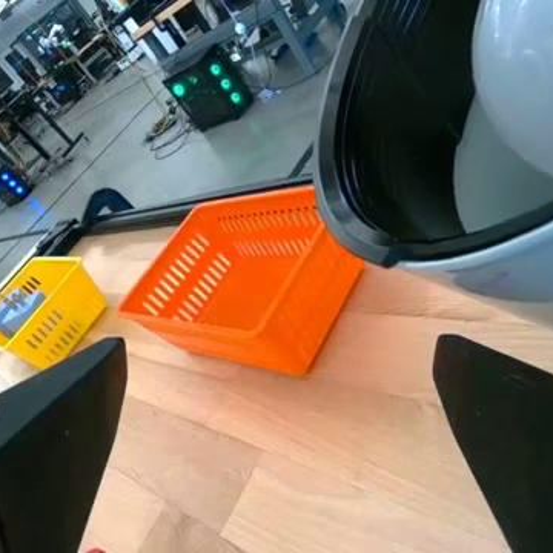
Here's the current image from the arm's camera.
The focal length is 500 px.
How far are the tips of the gripper jaws from the orange tray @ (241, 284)? Measure in mm.
=> Approximately 272 mm.
